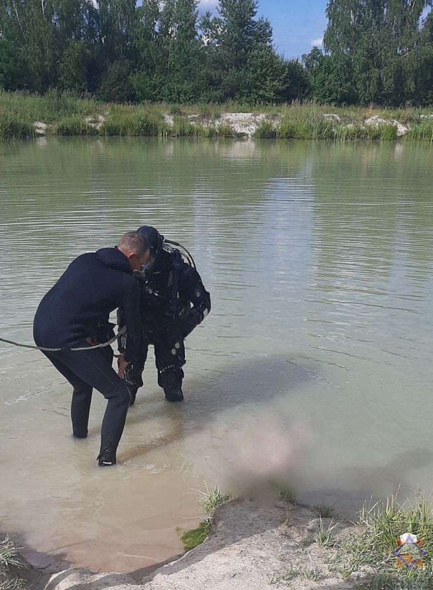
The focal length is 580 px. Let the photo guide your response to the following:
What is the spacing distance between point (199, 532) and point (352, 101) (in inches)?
2108

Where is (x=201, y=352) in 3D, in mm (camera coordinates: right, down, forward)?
(-152, 588, 5879)

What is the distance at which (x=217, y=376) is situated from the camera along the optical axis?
17.7 feet

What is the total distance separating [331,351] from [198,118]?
104 feet

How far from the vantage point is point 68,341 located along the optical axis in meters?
3.55

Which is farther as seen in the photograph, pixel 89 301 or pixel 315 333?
pixel 315 333

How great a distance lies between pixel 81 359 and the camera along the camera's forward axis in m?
3.61

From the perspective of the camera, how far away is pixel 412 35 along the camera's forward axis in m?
53.5

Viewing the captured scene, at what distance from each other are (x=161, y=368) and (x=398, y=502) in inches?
81.8

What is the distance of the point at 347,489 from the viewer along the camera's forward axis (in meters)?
3.68

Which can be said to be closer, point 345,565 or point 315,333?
point 345,565

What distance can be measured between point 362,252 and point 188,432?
5631 millimetres

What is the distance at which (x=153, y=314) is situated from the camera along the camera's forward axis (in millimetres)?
4426

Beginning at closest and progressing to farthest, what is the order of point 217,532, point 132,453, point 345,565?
point 345,565
point 217,532
point 132,453

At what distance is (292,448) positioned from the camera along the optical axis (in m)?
4.20

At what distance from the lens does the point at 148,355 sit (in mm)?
5918

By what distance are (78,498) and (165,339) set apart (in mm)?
1372

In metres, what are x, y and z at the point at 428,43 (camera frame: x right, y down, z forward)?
(19.38, -22.98, 52.94)

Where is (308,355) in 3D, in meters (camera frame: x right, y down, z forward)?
(0.92, 0.60, 5.77)

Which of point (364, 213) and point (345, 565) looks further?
point (364, 213)

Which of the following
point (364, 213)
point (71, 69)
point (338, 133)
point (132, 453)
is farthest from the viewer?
point (71, 69)

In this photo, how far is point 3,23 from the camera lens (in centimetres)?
5206

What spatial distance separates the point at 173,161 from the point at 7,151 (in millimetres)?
6953
